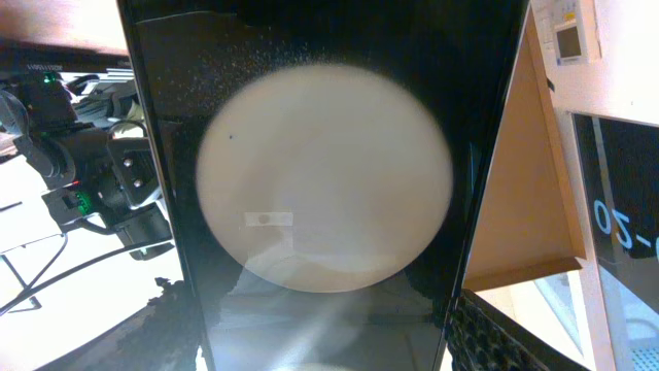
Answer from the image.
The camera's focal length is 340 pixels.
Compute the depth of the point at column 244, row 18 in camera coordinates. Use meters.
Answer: It's 0.061 metres away.
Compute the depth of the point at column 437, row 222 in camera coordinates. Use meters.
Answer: It's 0.078 metres away.
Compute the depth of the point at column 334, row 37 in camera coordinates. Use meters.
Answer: It's 0.062 metres away.
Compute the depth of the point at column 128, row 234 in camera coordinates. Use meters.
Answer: It's 0.407 metres away.
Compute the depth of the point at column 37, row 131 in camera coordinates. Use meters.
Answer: It's 0.391 metres away.
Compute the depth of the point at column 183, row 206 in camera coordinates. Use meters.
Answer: It's 0.075 metres away.
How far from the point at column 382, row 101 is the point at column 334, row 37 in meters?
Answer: Around 0.015 metres.
